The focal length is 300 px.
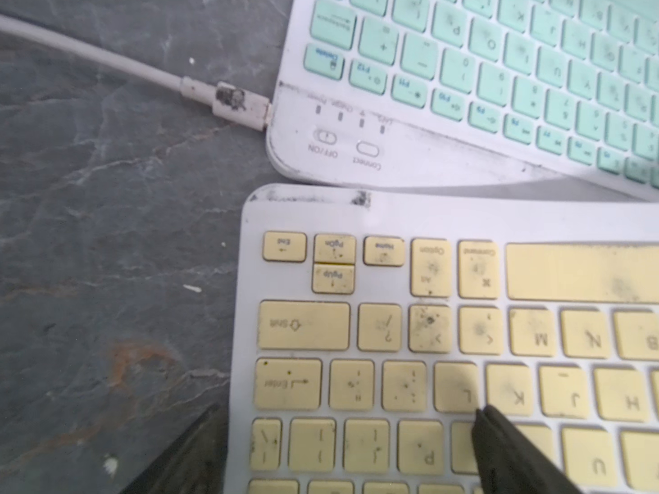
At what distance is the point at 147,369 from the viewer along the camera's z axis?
0.098m

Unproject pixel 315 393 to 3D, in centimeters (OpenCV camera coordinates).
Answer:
(-0.4, 4.2, 9.2)

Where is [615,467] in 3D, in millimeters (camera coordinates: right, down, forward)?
(88, 64, 86)

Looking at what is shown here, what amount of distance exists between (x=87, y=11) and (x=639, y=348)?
20.2cm

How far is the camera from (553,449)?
0.088m

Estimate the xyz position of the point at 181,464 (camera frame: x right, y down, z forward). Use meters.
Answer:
(-0.034, 0.047, 0.072)

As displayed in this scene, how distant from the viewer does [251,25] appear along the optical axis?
10.9 cm

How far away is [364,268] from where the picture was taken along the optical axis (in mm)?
96

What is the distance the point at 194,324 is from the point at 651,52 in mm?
231

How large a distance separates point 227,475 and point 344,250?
2.83 inches

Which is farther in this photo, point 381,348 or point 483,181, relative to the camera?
point 483,181

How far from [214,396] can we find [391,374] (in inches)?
2.25

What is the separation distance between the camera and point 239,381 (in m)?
0.095

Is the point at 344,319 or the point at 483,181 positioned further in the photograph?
the point at 483,181

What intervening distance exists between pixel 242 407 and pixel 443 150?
0.109 meters

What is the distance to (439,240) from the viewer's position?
9.6 cm

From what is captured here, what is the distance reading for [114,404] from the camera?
0.316ft

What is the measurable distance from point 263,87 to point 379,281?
7.5 centimetres

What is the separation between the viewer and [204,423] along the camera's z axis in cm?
8.6

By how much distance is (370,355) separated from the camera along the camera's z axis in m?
0.092
